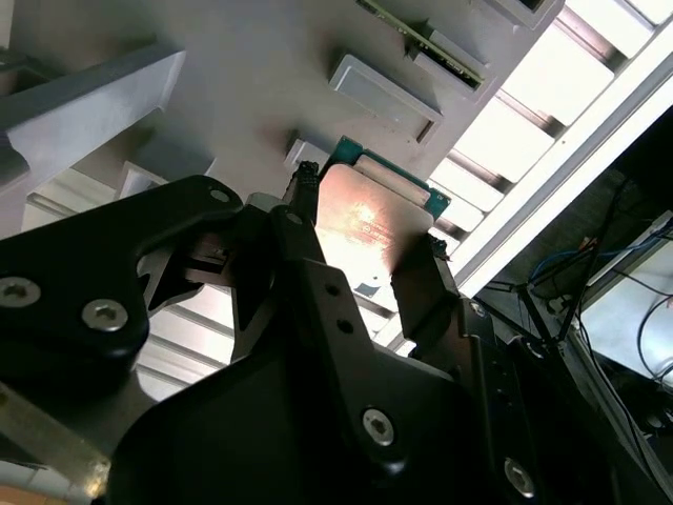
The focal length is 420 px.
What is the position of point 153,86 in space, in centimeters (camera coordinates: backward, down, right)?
(-19.1, -7.5, -8.4)

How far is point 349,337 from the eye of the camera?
7.7 cm

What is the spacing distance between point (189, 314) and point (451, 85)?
0.778 feet

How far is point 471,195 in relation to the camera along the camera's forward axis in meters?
0.25

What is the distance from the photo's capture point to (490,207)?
252 mm

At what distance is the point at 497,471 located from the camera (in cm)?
6.5

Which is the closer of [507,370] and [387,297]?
[507,370]

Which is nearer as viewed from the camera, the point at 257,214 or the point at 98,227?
the point at 98,227

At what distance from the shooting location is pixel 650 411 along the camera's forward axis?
1578 millimetres

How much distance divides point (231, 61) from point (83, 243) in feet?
0.52

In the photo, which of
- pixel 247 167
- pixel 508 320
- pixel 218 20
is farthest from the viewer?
pixel 508 320

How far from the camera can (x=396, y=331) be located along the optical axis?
0.31 metres

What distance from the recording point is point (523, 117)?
221 mm

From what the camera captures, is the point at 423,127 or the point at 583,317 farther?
the point at 583,317

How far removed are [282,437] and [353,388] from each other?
0.01 metres

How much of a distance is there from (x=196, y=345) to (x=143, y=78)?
0.707 feet

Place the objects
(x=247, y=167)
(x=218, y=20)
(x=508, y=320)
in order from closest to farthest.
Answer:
(x=218, y=20) → (x=247, y=167) → (x=508, y=320)

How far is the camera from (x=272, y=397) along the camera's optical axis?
0.07m

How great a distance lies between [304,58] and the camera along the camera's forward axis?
7.96 inches

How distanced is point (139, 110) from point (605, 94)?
0.23 metres

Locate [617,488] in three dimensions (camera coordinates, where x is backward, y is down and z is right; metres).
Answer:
(-0.076, 0.044, 0.052)

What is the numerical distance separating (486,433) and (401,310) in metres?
0.07

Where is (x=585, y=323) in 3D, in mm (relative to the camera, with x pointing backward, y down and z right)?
(-1241, 219, 751)
